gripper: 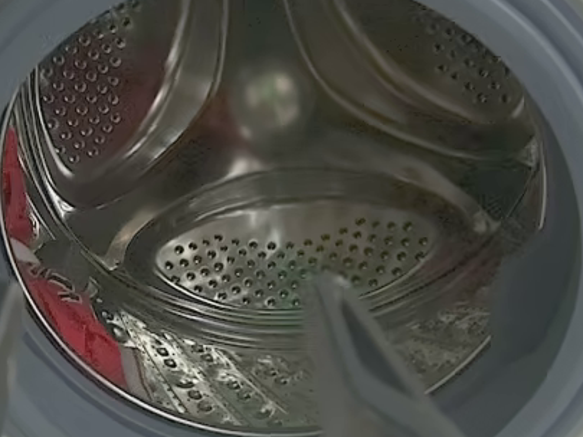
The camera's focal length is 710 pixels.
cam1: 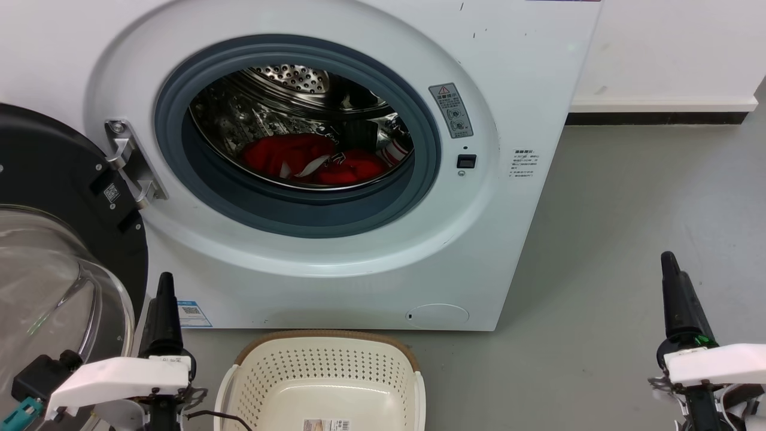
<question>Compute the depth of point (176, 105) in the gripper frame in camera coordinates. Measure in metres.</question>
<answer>Its depth is about 0.689 metres.</answer>
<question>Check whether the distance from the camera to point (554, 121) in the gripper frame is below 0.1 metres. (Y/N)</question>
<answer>N</answer>
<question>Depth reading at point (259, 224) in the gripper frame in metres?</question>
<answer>0.742 metres from the camera.</answer>
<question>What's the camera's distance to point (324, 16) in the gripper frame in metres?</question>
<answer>About 0.652 metres from the camera.</answer>
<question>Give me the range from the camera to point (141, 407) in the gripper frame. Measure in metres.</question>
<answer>0.463 metres.</answer>
